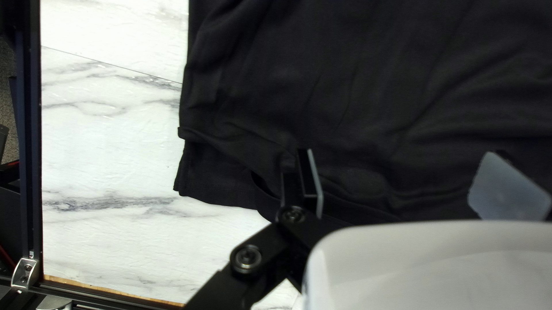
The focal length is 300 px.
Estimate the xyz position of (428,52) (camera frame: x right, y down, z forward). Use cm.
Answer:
(14.2, -9.1, 26.6)

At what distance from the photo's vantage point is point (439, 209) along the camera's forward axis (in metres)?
0.314

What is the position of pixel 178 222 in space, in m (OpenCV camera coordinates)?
(-0.098, 0.073, 0.337)

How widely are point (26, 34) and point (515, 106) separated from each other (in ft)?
1.464

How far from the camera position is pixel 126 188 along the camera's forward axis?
1.050ft

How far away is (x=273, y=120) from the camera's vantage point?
0.272 m

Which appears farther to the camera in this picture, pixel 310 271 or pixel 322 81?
pixel 322 81

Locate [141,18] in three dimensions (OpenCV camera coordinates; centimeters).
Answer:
(-10.7, -11.7, 25.6)

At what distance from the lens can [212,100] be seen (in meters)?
0.261

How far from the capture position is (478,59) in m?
0.268

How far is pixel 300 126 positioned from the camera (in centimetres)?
27.4

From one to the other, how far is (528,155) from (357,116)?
0.183 m

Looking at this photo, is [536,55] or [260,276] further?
[536,55]

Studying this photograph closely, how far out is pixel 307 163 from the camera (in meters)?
0.133

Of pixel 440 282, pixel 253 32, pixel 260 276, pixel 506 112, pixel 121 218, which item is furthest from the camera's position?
pixel 121 218

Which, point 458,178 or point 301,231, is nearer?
point 301,231

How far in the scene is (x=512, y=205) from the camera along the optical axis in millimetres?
125

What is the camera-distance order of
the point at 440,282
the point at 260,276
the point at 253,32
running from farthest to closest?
the point at 253,32, the point at 260,276, the point at 440,282

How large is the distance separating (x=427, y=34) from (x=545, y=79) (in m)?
0.114

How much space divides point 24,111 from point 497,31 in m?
0.442

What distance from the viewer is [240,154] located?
0.279 metres

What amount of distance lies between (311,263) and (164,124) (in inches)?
9.88

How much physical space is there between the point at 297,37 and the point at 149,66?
0.133m
